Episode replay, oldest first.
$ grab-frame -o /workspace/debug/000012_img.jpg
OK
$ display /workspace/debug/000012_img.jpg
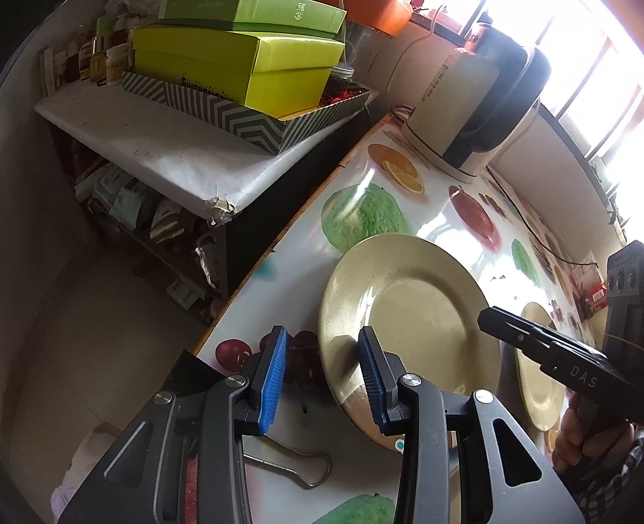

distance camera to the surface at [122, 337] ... 59.6 cm
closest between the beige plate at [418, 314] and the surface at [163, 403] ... The surface at [163, 403]
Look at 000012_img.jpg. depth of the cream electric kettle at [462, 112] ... 22.7 cm
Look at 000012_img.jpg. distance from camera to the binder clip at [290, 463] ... 9.7 cm
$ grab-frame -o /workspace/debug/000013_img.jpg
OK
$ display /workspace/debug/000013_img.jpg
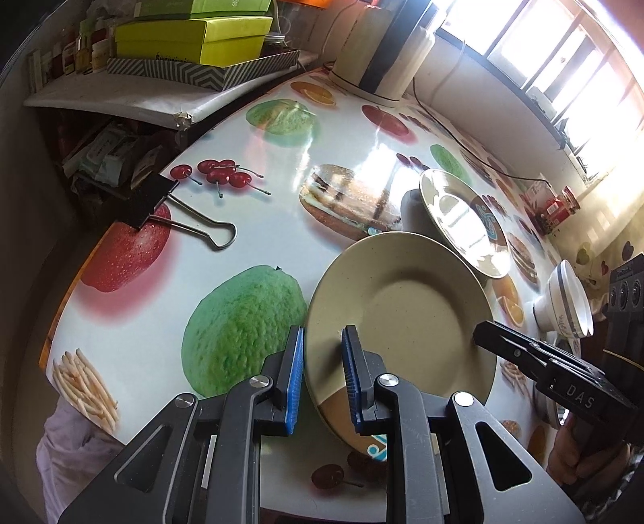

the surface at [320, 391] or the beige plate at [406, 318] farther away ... The beige plate at [406, 318]
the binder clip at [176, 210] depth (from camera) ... 15.3 cm
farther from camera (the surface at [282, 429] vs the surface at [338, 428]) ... The surface at [338, 428]
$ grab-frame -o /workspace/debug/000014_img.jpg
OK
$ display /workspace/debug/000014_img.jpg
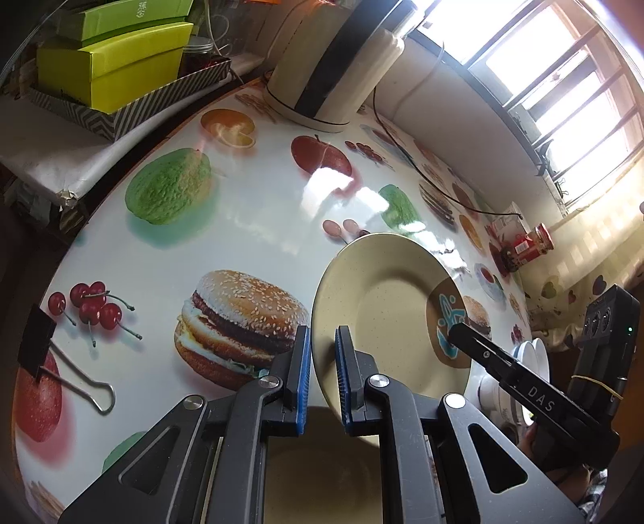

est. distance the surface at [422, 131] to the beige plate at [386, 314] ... 52.0 cm
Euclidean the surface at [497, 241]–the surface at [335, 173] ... 47.5 cm
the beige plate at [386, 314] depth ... 15.5 cm
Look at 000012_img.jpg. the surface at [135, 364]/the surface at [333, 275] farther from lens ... The surface at [135, 364]
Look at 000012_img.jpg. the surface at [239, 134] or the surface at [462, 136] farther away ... The surface at [462, 136]
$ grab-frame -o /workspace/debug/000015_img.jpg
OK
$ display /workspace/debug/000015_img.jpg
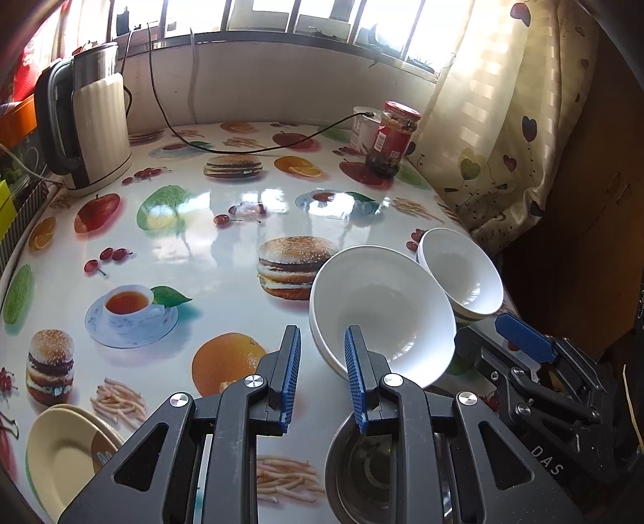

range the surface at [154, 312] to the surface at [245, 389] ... 17.1 cm
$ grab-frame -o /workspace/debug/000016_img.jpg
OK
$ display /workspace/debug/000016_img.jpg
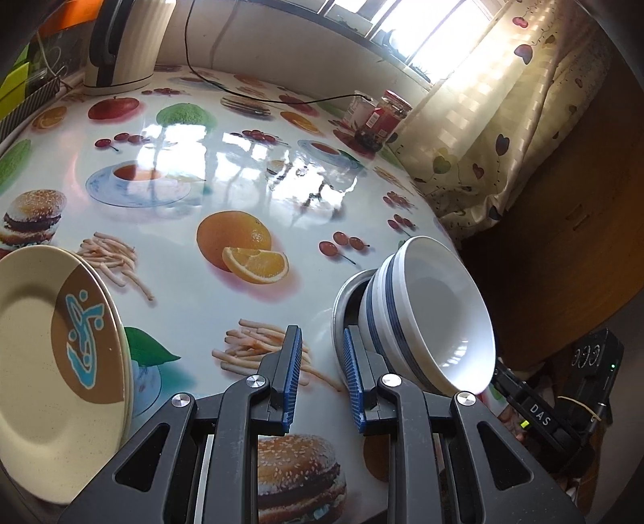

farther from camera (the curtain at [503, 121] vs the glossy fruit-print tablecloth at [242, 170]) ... The curtain
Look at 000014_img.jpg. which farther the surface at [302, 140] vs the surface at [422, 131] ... The surface at [422, 131]
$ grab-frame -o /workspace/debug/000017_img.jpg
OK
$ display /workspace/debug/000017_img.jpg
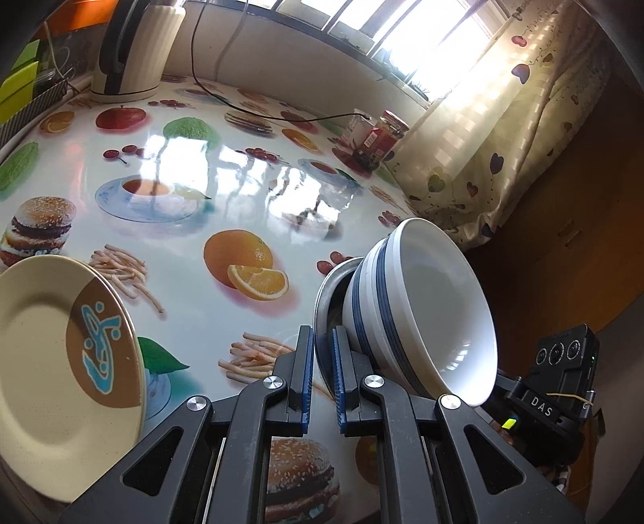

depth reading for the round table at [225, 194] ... 24.3 cm
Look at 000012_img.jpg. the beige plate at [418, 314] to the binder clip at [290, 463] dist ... 12.0 cm
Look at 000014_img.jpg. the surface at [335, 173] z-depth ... 27.8 cm
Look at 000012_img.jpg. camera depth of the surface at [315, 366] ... 12.8 cm
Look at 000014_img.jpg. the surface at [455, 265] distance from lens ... 32.9 cm
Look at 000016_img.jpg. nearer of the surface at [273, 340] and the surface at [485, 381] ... The surface at [485, 381]
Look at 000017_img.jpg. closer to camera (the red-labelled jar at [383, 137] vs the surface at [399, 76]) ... The red-labelled jar at [383, 137]
